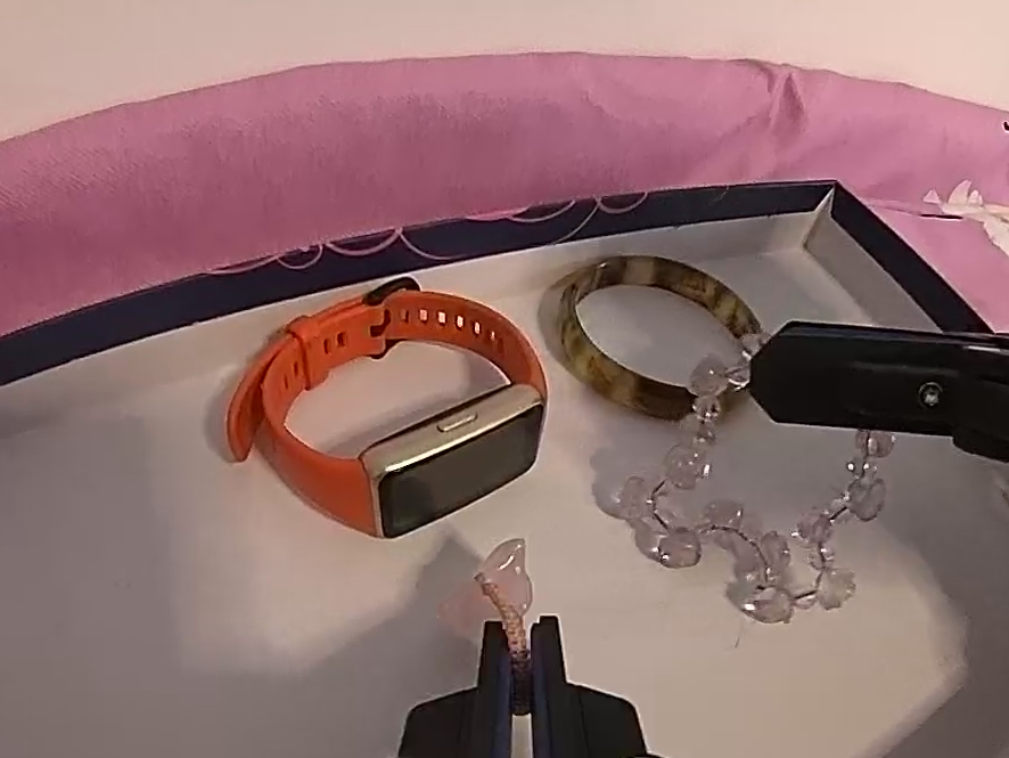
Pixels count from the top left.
the orange watch at x=460, y=454_width: 7 cm
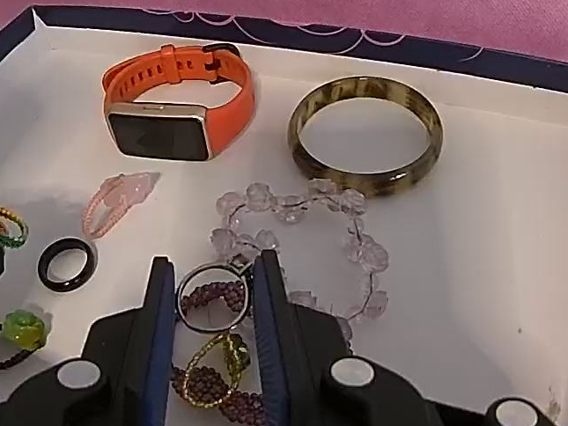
the orange smartwatch at x=189, y=132_width: 6 cm
